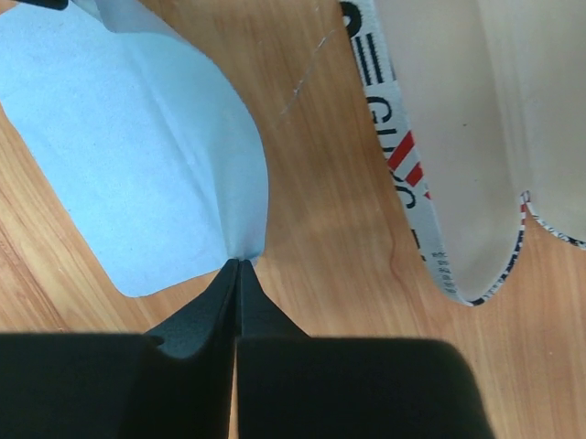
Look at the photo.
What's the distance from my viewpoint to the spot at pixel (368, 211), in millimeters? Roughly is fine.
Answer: 181 mm
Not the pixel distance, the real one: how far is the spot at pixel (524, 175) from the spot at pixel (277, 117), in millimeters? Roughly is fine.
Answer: 103 mm
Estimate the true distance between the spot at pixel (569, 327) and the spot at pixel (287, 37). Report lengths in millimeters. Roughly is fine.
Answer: 188 mm
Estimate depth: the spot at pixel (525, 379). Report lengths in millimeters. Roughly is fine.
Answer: 213 mm
